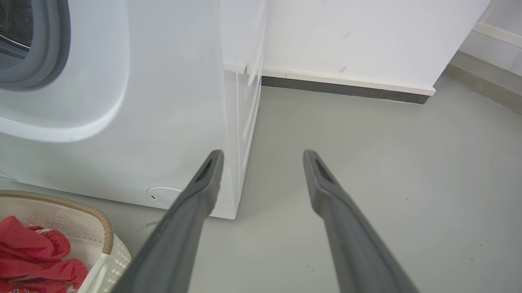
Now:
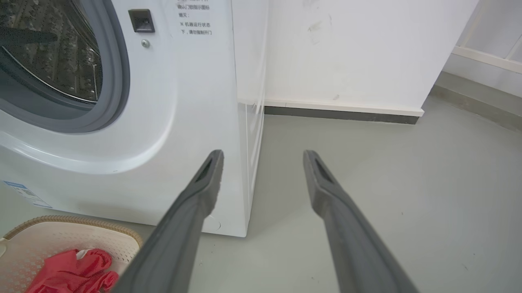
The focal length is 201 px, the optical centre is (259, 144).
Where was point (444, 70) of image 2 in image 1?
[458, 47]
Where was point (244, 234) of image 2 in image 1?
[233, 216]
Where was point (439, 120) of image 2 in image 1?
[449, 101]
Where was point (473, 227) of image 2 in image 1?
[480, 216]
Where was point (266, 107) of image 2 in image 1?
[263, 77]
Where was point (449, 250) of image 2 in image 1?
[454, 239]
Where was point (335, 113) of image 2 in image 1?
[339, 87]
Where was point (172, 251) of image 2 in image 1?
on the gripper
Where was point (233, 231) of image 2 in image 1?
[220, 213]
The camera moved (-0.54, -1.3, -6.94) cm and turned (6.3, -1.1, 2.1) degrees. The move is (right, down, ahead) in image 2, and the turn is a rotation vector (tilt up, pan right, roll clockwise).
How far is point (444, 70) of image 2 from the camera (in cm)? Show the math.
Same point in image 1: (458, 47)
Lens distortion: too large to triangulate
Depth by eye ≈ 118.7 cm
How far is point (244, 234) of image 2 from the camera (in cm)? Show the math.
Same point in image 1: (233, 216)
Lens distortion: small
Corrected for the turn = (233, 216) rotated by (-6.3, 1.1, -2.1) degrees = (239, 243)
Disparity in y = 243 - 234 = 9 px, too small to triangulate
Depth by eye ≈ 47.8 cm
